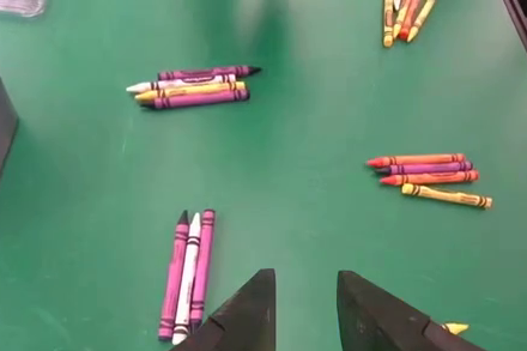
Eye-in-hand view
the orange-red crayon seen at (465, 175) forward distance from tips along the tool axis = 23.3 centimeters
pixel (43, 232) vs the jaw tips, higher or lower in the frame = Higher
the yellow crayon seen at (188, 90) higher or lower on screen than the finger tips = Higher
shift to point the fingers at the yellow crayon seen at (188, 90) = Left by 8.1 centimeters, up by 4.6 centimeters
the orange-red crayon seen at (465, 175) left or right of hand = Right
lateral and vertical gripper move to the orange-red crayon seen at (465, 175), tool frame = Right by 15.6 centimeters, down by 2.4 centimeters
